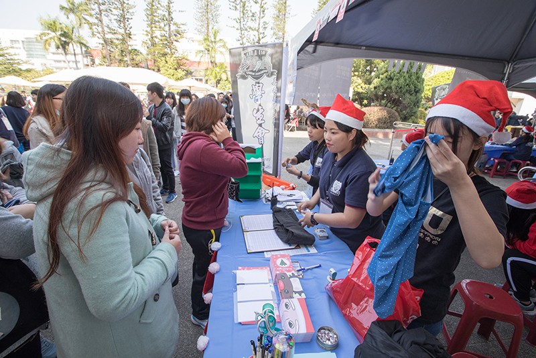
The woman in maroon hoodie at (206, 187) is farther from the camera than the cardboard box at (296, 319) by 57cm.
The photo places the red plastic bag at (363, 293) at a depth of 112cm.
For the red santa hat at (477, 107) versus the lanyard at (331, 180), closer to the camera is the red santa hat.
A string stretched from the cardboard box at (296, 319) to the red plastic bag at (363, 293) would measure 27cm.
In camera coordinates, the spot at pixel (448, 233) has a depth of 111cm.
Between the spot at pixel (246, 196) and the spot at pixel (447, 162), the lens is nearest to the spot at pixel (447, 162).
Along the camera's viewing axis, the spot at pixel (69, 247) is 76cm out.
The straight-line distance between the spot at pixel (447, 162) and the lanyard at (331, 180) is 85cm.
